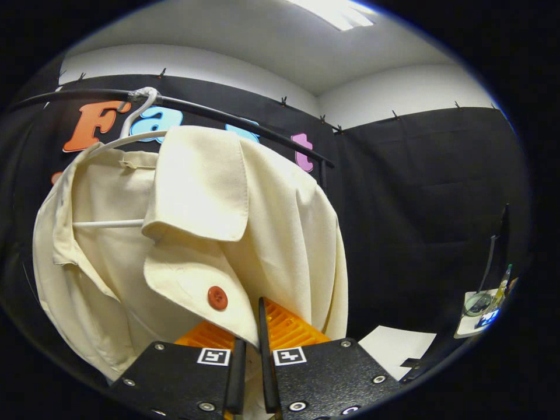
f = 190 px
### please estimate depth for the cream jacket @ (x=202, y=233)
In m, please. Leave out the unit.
0.091

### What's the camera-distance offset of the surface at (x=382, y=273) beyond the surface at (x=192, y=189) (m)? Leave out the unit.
0.967

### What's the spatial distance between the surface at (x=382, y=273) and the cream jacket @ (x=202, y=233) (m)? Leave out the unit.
1.315

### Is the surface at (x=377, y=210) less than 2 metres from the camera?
yes

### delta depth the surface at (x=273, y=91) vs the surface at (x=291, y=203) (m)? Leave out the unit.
1.625

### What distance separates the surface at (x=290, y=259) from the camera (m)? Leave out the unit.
0.115

